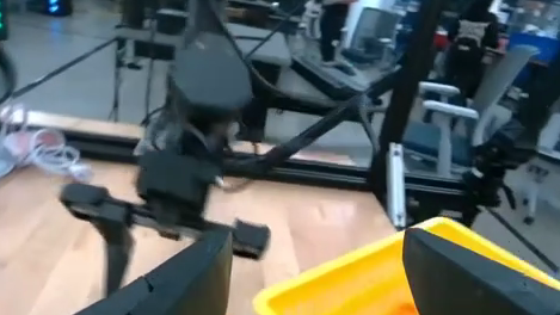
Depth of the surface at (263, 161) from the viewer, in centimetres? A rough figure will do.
About 70 centimetres from the camera.
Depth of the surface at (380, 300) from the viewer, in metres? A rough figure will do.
The camera is 0.19 metres from the surface at (380, 300).
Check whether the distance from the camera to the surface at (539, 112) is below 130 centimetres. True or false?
true
